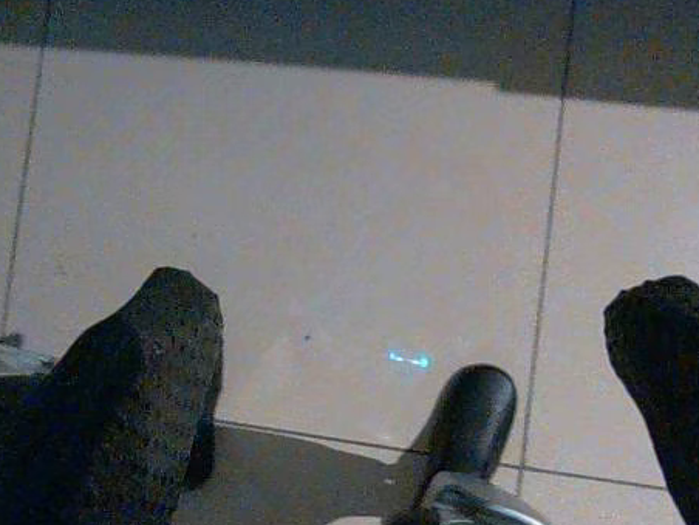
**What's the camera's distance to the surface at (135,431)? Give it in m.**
0.070 m

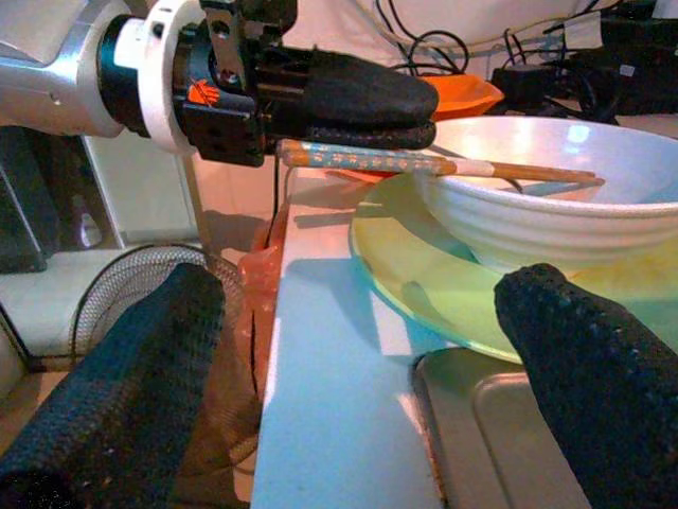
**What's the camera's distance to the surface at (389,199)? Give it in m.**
0.300 m

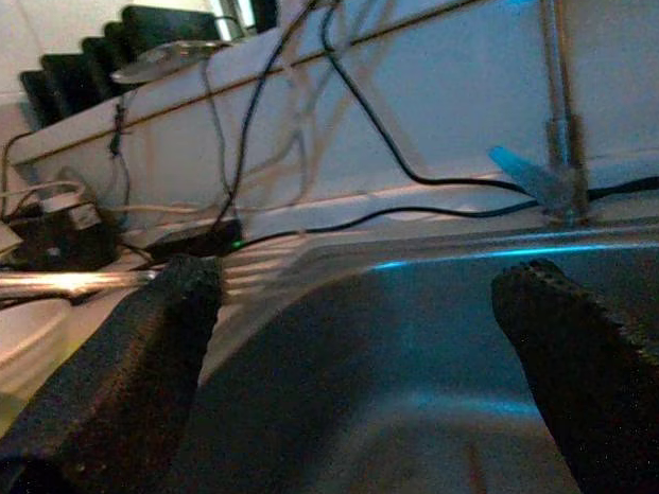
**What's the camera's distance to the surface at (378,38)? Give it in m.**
0.415 m

